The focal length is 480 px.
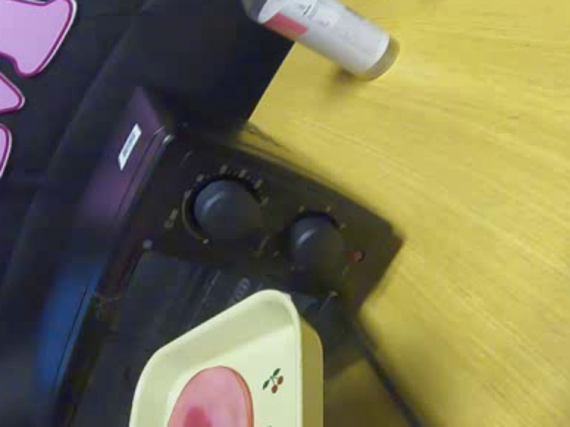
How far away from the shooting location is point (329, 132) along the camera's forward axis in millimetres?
507

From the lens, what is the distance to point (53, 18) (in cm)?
65.3

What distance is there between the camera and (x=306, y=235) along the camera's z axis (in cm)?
29.5

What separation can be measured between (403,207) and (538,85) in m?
0.15

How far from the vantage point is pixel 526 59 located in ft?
1.04

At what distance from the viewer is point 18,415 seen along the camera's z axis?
799 mm

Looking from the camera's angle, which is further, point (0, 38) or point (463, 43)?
point (0, 38)

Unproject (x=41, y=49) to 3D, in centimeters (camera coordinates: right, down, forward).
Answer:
(-38.5, -31.7, 66.3)

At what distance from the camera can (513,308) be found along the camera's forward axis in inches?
10.14

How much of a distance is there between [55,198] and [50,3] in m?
0.38

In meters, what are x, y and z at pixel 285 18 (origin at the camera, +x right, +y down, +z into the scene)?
(0.000, -0.208, 0.410)

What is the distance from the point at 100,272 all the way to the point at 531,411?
0.26 m

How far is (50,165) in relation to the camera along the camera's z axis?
727 millimetres

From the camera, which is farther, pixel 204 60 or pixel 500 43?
pixel 204 60

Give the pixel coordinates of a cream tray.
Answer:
[284,325]

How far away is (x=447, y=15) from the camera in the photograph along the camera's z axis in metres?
0.42

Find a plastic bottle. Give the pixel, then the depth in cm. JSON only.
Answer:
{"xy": [316, 21], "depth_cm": 41.4}

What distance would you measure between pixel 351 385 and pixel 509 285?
0.15 metres

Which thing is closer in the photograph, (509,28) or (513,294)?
(513,294)

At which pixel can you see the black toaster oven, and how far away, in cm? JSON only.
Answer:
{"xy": [166, 173], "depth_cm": 25.5}
